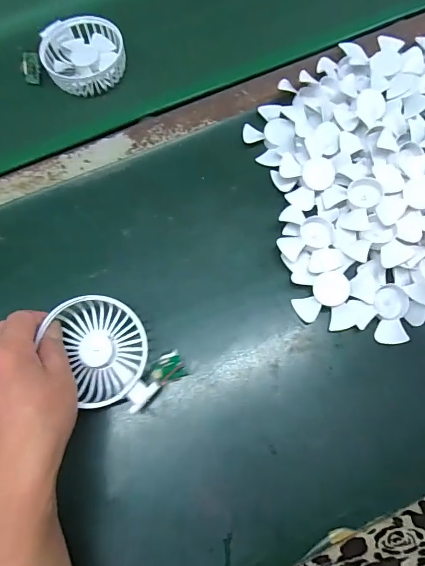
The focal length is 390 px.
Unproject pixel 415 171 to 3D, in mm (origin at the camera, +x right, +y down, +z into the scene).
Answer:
(189, -105, 368)

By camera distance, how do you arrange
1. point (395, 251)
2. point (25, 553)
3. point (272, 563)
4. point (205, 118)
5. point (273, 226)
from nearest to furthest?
1. point (25, 553)
2. point (272, 563)
3. point (395, 251)
4. point (273, 226)
5. point (205, 118)

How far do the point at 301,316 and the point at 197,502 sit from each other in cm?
18.1

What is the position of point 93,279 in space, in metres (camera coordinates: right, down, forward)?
(-0.115, -0.003, 0.380)

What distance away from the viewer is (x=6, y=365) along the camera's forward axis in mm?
268

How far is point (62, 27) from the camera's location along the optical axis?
17.40 inches

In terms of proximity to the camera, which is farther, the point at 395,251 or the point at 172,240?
the point at 172,240

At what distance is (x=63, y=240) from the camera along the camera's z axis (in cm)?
38.9

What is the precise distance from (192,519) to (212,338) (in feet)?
0.484

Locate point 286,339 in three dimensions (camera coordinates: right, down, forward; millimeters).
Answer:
(68, 52, 362)

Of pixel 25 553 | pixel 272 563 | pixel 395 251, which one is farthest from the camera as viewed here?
pixel 395 251

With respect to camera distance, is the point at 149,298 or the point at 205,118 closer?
the point at 149,298

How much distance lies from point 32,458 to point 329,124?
0.383 metres

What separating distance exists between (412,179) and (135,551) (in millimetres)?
399

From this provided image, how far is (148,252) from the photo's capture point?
38.9 cm

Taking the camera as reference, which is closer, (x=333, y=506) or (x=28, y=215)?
(x=333, y=506)

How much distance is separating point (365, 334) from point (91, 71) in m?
0.395

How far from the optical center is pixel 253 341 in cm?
36.1

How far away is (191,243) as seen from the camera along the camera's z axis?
15.39 inches

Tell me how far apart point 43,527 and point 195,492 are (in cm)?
11.9

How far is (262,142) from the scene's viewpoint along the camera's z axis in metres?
0.413

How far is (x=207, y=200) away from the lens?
40.3cm

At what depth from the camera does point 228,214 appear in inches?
15.65
